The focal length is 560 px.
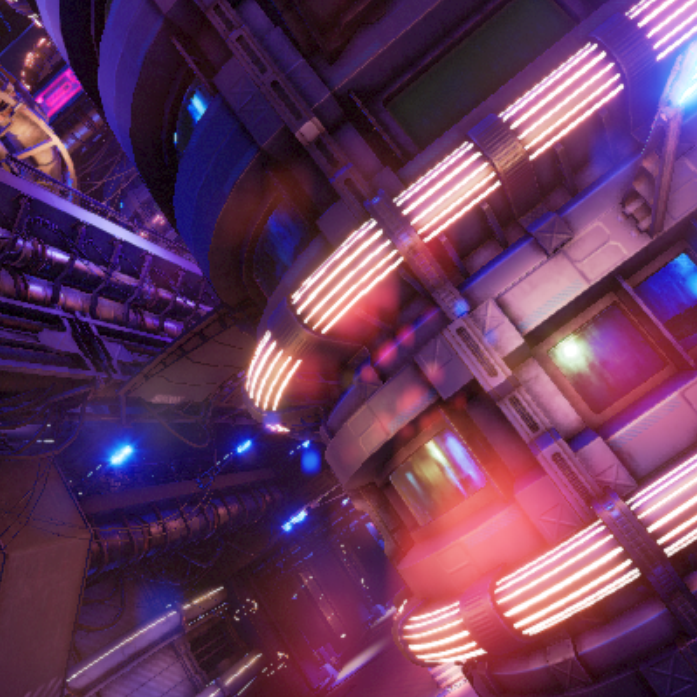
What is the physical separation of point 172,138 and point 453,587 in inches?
381

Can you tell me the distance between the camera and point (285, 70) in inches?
347

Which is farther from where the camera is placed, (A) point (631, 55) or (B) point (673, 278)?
(B) point (673, 278)

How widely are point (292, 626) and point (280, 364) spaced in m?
36.2

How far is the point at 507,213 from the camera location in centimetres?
755

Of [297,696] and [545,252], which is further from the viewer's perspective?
[297,696]

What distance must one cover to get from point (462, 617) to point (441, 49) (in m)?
8.27

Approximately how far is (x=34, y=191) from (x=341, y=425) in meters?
12.3

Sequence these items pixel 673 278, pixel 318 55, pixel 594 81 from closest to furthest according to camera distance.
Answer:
pixel 594 81 < pixel 673 278 < pixel 318 55

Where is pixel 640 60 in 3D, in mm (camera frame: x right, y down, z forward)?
(3484, -3408, 6515)

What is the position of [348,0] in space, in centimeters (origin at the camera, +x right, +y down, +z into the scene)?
(5, -506, 846)

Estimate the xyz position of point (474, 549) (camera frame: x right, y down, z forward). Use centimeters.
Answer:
(174, 276, 740)

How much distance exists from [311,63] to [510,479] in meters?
6.91

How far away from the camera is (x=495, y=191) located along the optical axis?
713 centimetres

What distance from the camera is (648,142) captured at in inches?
219

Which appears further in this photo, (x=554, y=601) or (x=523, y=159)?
(x=523, y=159)

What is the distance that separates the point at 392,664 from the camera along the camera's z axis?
29.2m

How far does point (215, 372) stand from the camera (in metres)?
17.2

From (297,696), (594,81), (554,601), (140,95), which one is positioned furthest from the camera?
(297,696)

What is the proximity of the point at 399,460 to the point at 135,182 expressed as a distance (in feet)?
156

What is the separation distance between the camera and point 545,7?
28.1 ft

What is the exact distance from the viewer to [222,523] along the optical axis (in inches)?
1079

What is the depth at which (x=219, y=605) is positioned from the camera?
34941mm
